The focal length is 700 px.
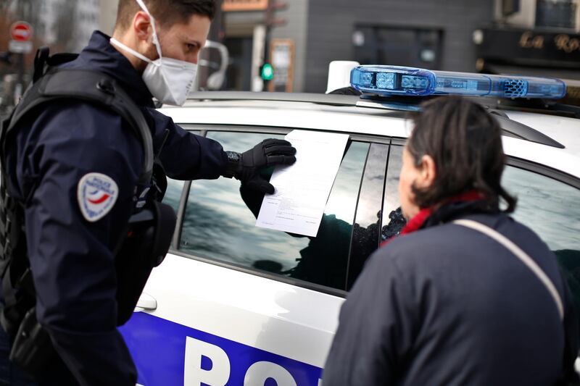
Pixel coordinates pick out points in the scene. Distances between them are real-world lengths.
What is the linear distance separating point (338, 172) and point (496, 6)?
16.7 metres

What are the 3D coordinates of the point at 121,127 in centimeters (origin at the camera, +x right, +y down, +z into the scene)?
(-40, -15, 166)

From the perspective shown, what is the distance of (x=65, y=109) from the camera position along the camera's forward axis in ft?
5.33

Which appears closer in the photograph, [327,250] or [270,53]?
[327,250]

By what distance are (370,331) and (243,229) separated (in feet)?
3.66

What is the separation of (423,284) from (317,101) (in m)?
1.42

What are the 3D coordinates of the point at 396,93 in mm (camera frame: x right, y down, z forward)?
(332, -311, 2170)

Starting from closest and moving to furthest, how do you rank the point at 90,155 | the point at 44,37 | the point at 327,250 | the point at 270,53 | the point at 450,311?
the point at 450,311 < the point at 90,155 < the point at 327,250 < the point at 270,53 < the point at 44,37

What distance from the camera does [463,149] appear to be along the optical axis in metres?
1.33

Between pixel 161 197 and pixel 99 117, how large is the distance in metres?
0.50

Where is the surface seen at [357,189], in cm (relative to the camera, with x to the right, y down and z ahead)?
(20, -1, 212)

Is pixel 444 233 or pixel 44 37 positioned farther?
pixel 44 37

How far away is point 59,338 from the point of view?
1547mm

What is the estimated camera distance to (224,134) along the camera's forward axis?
2.51m

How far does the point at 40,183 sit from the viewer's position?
5.18 feet

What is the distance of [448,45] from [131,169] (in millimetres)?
16893

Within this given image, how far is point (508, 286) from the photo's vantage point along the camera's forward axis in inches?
49.3

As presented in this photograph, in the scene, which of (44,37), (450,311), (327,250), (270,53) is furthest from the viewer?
(44,37)

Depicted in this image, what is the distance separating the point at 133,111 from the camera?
1.68 metres

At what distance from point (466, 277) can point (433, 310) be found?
0.08 metres

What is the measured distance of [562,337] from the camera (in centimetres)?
133

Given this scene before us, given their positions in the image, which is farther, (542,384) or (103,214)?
(103,214)

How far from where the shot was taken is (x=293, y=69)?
1711 centimetres
